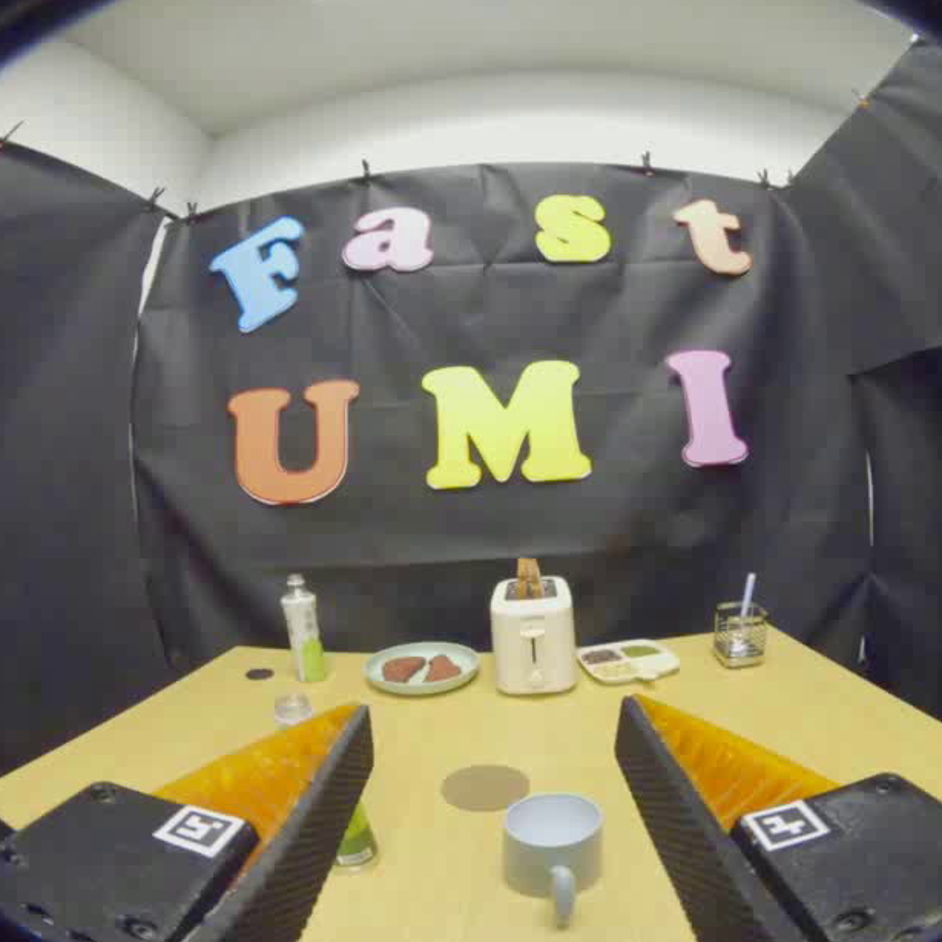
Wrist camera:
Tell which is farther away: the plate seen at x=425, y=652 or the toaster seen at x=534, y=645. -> The plate
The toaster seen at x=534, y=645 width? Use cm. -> 12.0 centimeters
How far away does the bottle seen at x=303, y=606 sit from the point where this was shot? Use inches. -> 31.2 inches
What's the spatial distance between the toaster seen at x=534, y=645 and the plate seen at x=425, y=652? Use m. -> 0.277 meters
